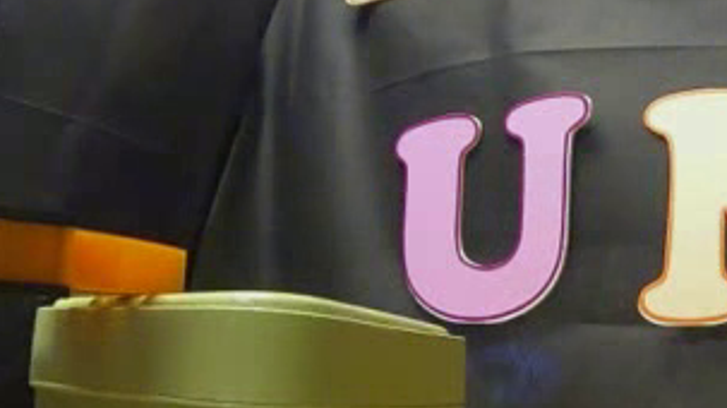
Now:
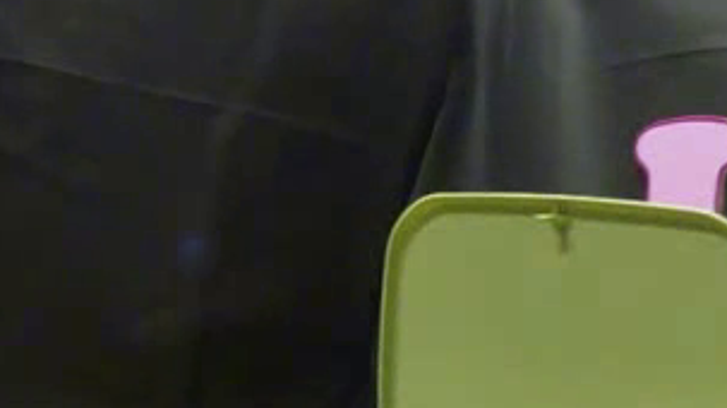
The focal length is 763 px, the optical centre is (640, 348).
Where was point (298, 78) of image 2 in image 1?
[132, 100]
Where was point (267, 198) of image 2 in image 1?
[106, 196]
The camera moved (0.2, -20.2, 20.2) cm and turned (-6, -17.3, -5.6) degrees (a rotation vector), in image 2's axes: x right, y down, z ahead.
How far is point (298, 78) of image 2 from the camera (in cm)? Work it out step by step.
Same point in image 1: (132, 100)
Lens distortion: too large to triangulate
Depth by eye: about 81.5 cm
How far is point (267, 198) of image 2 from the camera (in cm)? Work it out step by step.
Same point in image 1: (106, 196)
Lens distortion: too large to triangulate
Depth by eye: about 81.2 cm
